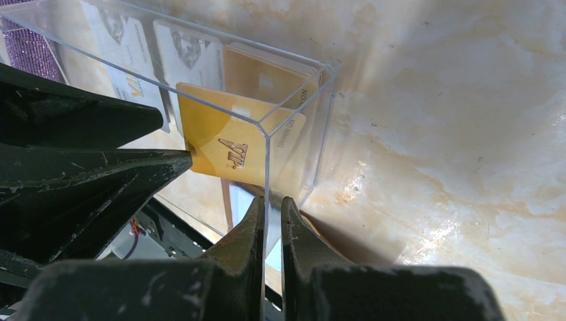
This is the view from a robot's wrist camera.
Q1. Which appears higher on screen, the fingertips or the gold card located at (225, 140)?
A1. The gold card located at (225, 140).

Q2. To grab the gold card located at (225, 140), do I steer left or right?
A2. Left.

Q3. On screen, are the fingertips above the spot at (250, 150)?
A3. No.

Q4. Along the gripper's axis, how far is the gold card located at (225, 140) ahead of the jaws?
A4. ~1.9 cm.

